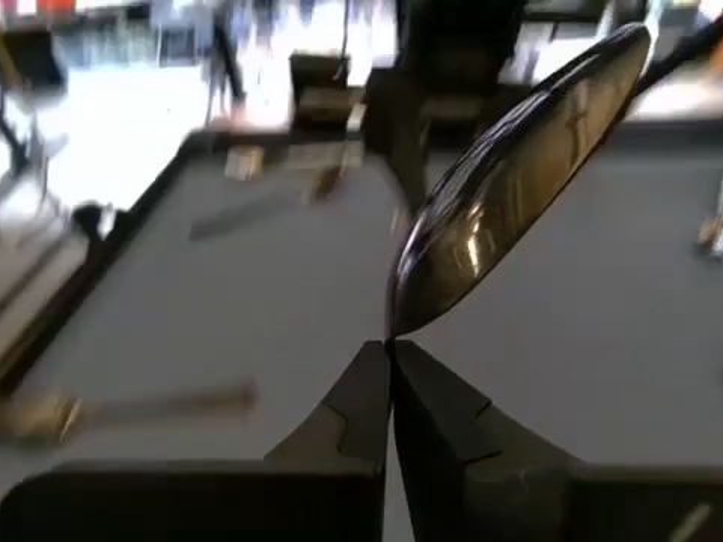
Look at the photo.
Q: Which one is closer to the lens, the table seen at x=143, y=341 or the held spoon seen at x=515, y=172, in this image?
A: held spoon
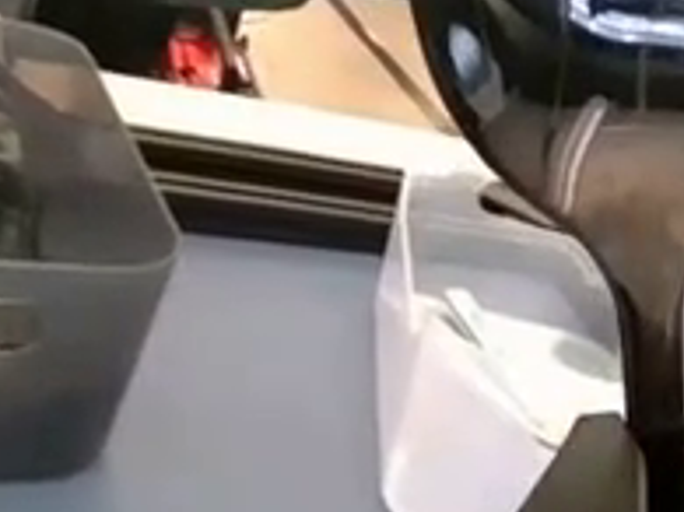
Q: Which one is closer to the lens, pixel x=580, y=327 or pixel x=282, y=405, in this image?
A: pixel x=282, y=405
